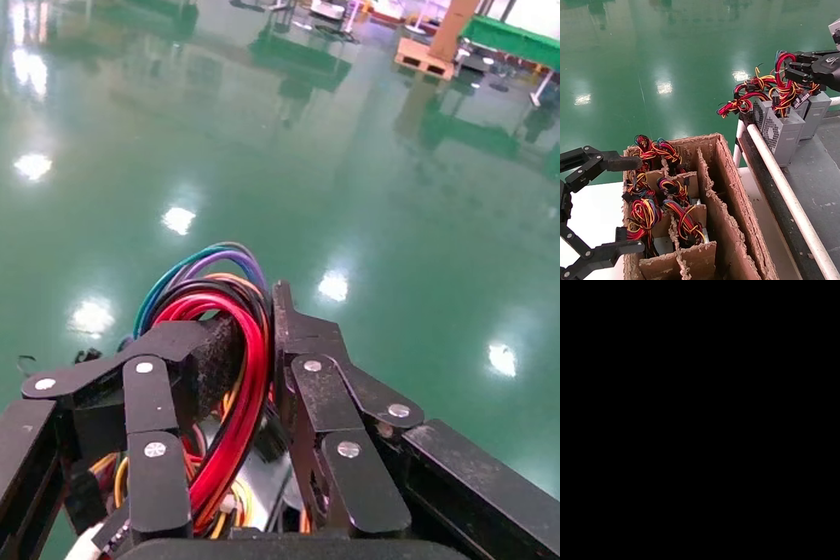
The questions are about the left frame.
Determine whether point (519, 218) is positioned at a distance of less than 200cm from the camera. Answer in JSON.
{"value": false}
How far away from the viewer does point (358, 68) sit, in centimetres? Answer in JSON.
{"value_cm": 482.3}
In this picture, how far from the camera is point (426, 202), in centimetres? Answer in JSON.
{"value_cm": 306.6}
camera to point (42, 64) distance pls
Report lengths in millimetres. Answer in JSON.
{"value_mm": 3074}
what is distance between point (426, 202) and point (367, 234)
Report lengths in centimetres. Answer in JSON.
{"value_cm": 63.5}
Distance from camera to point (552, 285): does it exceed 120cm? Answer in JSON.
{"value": true}
